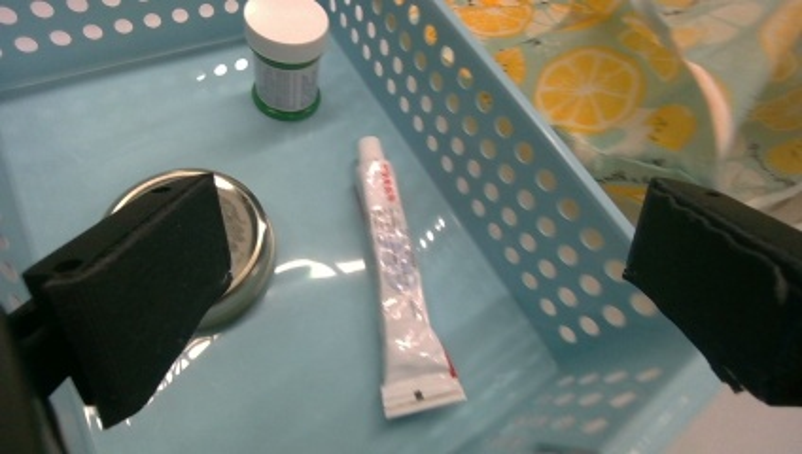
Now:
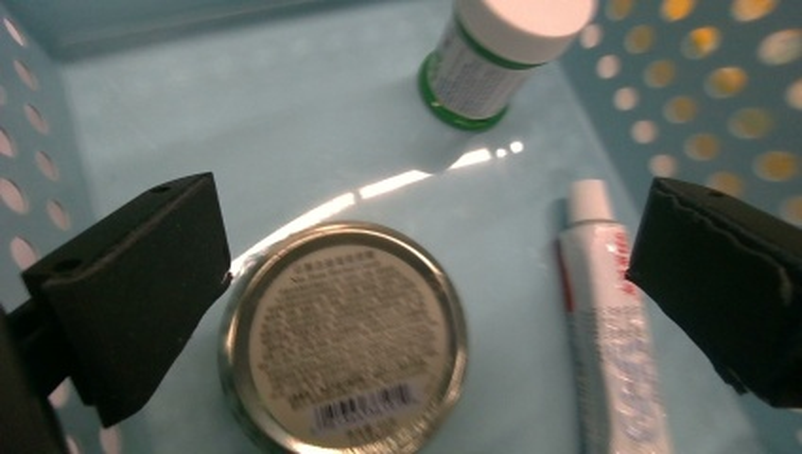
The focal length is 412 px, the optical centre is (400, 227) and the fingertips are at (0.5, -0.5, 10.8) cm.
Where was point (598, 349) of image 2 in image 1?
[372, 237]
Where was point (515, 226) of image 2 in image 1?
[325, 176]
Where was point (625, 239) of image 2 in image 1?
[388, 167]
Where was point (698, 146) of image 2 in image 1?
[434, 81]
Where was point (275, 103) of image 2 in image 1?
[150, 117]
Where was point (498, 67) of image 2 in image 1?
[280, 68]
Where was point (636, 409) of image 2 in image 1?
[399, 270]
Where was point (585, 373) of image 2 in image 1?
[371, 259]
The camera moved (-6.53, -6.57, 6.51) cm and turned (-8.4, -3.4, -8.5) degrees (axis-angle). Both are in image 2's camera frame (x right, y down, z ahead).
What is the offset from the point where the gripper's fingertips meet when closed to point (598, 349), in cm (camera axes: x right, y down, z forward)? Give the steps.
Same point in image 1: (372, 237)
Lens distortion: small
With the camera's turn undone = (372, 237) rotated by (8.4, 3.4, 8.5) degrees = (400, 174)
Parallax in x = 400 - 598 = -198 px
Pixels from centre = 400 - 400 = 0 px
Depth = (focal length × move right - pixels from centre × move ahead) / parallax = (412 × (-6.53) - 0 × 6.51) / (-198) = (-2690.36 - 0) / (-198) = -2690.36 / (-198) = 13.6 cm
Right of the camera = (x - centre x) × depth / focal length = (598 - 400) × 13.6 / 412 = 6.5 cm
Down from the camera = (y - centre y) × depth / focal length = (349 - 227) × 13.6 / 412 = 4.0 cm
From the fingertips = (right, down, depth) - fingertips = (6.5, 4.0, 13.6) - (0.5, -0.5, 10.8) = (6.0, 4.5, 2.8) cm
Would closing now pinch that exact spot? no
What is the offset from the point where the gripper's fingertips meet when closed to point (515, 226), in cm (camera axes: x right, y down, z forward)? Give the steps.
Same point in image 1: (325, 176)
Lens distortion: small
With the camera's turn undone = (325, 176) rotated by (8.4, 3.4, 8.5) degrees = (361, 105)
Parallax in x = 361 - 515 = -154 px
Pixels from centre = 361 - 400 = -39 px
Depth = (focal length × move right - pixels from centre × move ahead) / parallax = (412 × (-6.53) - (-39) × 6.51) / (-154) = (-2690.36 - (-253.89)) / (-154) = -2436.47 / (-154) = 15.8 cm
Right of the camera = (x - centre x) × depth / focal length = (515 - 400) × 15.8 / 412 = 4.4 cm
Down from the camera = (y - centre y) × depth / focal length = (226 - 227) × 15.8 / 412 = 0.0 cm
From the fingertips = (right, down, depth) - fingertips = (4.4, 0.0, 15.8) - (0.5, -0.5, 10.8) = (3.9, 0.5, 5.0) cm
Would closing now pinch that exact spot? no
